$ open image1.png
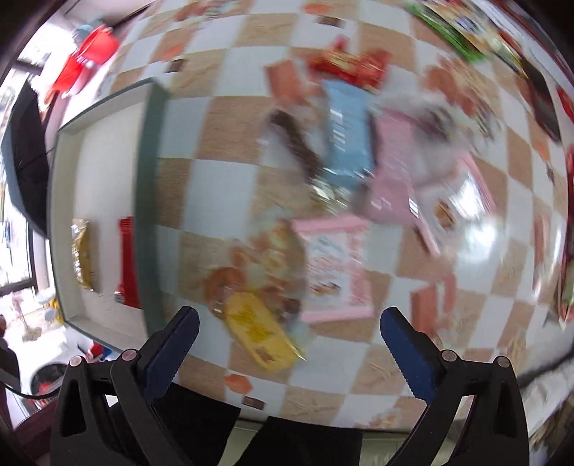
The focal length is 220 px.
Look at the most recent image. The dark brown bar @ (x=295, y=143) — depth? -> Somewhere near 0.157 meters.
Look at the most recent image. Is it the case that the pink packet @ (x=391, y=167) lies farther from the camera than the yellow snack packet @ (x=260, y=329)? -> nope
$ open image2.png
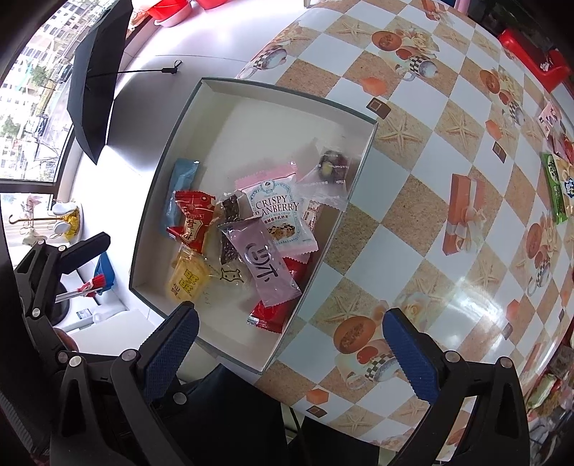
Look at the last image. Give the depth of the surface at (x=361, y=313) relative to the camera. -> Somewhere near 0.222 meters.
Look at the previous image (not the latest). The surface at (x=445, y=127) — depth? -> 0.139 meters or so.
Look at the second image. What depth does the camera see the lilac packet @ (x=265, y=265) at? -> Looks like 0.189 meters.
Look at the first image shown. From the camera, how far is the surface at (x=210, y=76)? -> It's roughly 0.154 meters from the lens.
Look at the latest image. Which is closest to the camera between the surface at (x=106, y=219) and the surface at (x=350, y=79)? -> It looks like the surface at (x=350, y=79) is nearer.
